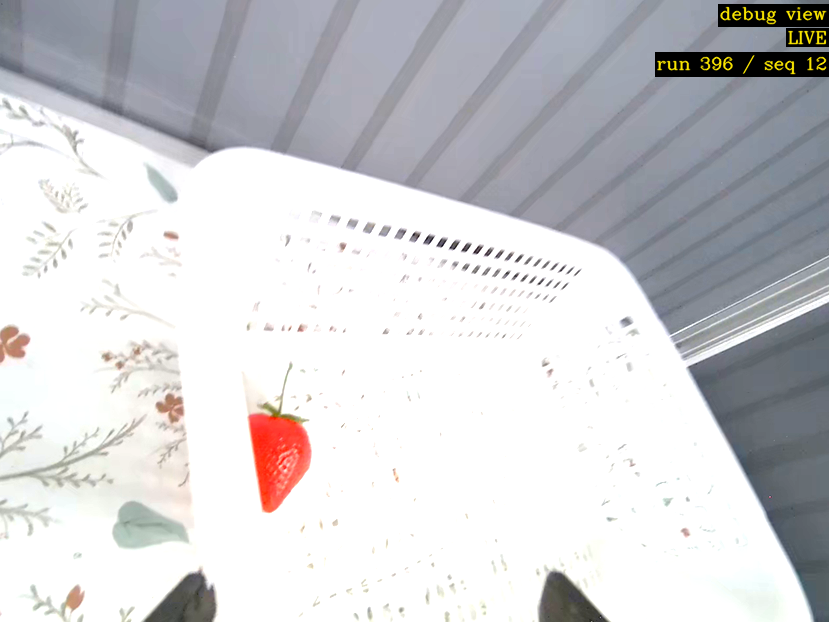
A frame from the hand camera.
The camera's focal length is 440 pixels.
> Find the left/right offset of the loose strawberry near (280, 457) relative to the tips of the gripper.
Left: 4.1 centimeters.
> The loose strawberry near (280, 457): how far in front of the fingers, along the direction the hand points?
Around 9.3 centimeters.
